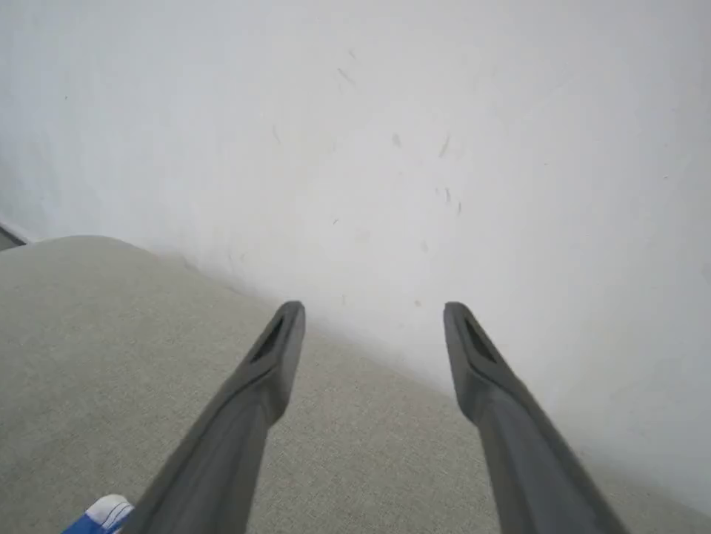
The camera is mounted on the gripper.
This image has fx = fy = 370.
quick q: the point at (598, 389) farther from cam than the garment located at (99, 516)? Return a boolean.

true

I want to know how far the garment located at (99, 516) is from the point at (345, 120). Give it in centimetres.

44.5 cm

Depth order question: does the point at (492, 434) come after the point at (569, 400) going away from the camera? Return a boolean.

false

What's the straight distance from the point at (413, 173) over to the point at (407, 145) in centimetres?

3.4 cm

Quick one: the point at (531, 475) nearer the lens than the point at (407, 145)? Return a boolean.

true

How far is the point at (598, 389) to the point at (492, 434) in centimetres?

45.7 cm

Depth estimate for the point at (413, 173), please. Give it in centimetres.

44.1 cm

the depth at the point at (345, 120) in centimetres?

45.9 cm

